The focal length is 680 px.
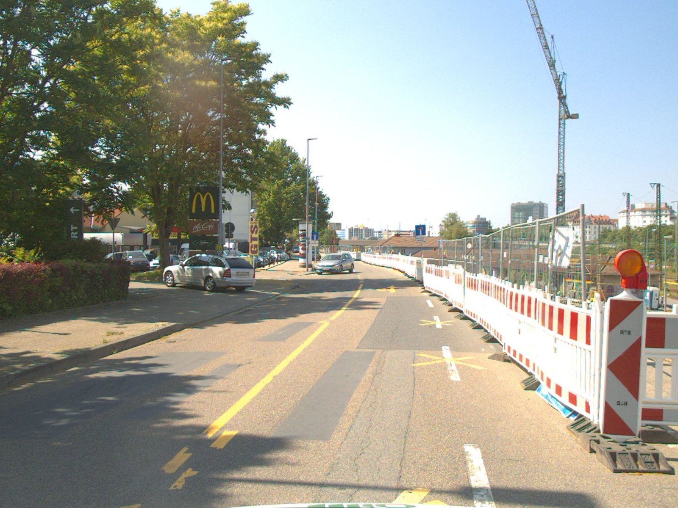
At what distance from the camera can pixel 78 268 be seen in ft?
55.5

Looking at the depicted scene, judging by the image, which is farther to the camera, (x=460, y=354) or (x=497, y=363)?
(x=460, y=354)

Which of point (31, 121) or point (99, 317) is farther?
point (31, 121)

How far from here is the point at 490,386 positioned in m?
8.02

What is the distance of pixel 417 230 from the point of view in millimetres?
39486

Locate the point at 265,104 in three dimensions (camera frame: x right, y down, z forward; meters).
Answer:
(-3.72, -7.26, 34.67)

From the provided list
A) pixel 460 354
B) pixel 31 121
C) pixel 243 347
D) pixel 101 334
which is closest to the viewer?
pixel 460 354

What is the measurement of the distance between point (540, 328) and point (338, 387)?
2.52 meters

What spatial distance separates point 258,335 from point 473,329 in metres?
4.39

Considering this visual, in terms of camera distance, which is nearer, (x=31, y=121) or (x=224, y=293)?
(x=31, y=121)

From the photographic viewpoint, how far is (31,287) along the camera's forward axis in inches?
572

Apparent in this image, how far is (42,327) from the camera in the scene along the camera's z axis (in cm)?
1349

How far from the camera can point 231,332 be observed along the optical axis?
1373cm

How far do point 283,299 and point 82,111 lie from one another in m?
9.67

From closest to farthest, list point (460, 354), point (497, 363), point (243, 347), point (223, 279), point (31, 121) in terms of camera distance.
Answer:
point (497, 363), point (460, 354), point (243, 347), point (31, 121), point (223, 279)

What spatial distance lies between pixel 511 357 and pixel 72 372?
6178mm

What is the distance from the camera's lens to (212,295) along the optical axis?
2502 cm

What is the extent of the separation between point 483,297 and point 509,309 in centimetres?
388

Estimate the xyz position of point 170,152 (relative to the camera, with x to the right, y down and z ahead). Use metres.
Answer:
(-8.41, -4.85, 34.05)

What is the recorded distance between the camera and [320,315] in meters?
17.6

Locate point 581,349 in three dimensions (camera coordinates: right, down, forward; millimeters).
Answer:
(2262, 847, 6445)

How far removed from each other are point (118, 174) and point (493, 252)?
12.7 metres

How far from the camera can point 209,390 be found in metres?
7.90
